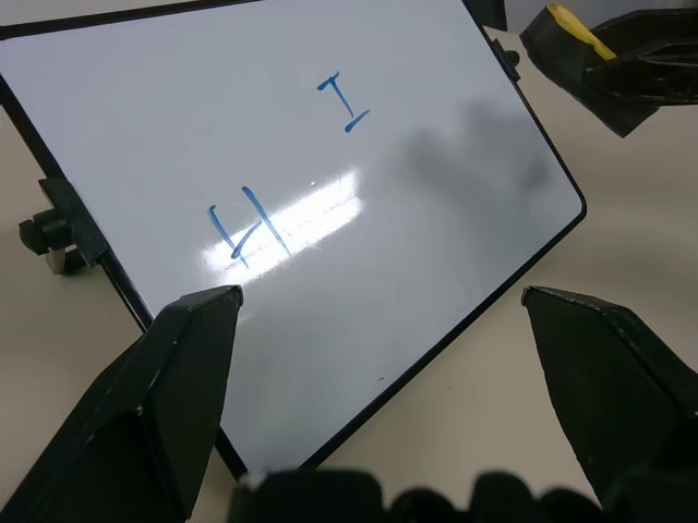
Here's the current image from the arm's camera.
### What's the range from the camera to point (351, 296)?
19.5 centimetres

### What's the range from the camera to point (411, 81)?
24.7 centimetres

### What's the range from the camera to point (410, 124)?
23.7 centimetres

### What's the range from the camera to point (474, 187)?
24.8 centimetres

